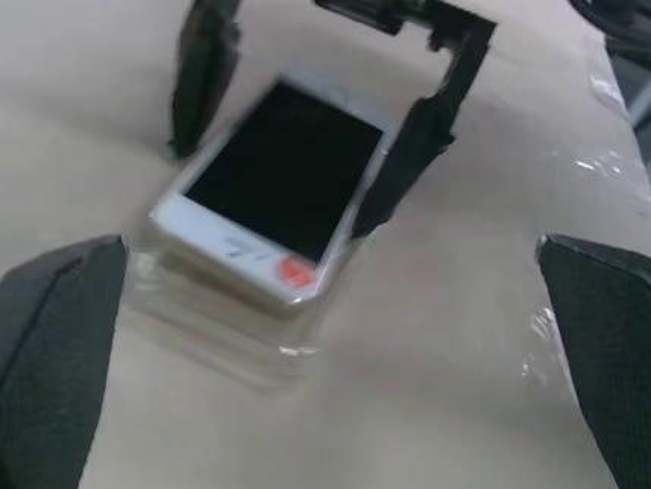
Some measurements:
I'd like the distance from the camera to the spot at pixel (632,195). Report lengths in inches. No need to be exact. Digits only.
12
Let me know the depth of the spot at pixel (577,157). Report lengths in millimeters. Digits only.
326
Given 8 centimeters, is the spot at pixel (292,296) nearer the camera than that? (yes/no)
No
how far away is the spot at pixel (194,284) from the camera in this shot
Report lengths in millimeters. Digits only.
179
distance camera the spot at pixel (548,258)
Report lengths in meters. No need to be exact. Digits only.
0.10
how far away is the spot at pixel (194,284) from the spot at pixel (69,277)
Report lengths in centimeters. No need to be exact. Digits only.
11
